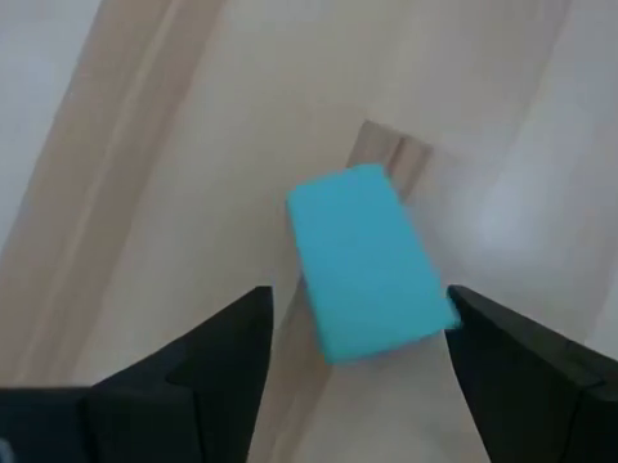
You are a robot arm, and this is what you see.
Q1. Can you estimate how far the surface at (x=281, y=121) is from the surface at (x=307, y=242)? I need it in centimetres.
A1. 5 cm

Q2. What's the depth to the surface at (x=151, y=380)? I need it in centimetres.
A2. 6 cm

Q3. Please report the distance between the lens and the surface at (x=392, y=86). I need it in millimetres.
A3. 135 mm

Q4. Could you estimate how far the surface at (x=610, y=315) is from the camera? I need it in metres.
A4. 0.13 m

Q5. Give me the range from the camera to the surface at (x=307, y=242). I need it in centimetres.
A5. 11 cm

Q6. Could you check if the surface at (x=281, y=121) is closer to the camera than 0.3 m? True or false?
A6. True

